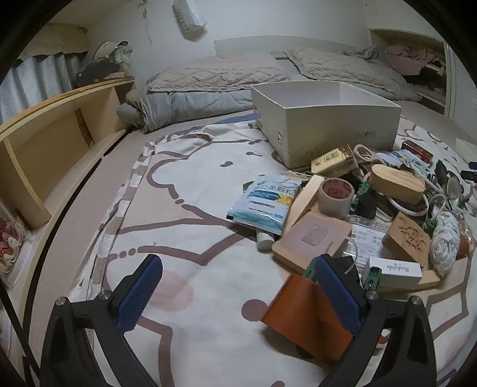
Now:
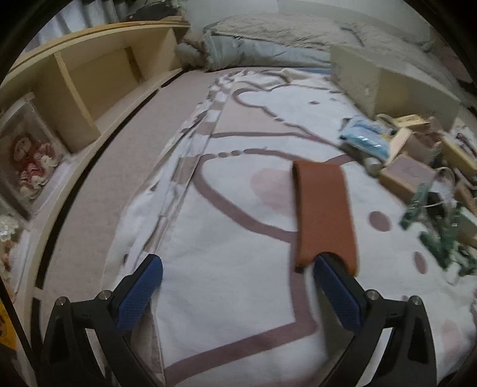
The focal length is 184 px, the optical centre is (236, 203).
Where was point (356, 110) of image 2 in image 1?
[271, 162]
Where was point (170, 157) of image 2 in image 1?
[90, 255]
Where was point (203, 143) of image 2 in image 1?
[109, 245]
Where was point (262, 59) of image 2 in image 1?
[195, 112]
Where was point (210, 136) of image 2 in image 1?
[116, 234]
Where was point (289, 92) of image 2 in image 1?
[203, 158]
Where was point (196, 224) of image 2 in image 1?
hidden
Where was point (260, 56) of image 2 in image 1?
[193, 109]
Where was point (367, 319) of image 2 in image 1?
on the gripper
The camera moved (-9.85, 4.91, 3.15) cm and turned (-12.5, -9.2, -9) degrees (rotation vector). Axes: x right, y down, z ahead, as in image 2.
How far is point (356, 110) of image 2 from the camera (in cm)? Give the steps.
In image 1: (271, 162)
Lens distortion: too large to triangulate
Estimated depth ≈ 26.9 cm
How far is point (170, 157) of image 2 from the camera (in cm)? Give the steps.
In image 1: (90, 255)
Lens distortion: too large to triangulate
Estimated depth ≈ 19.0 cm
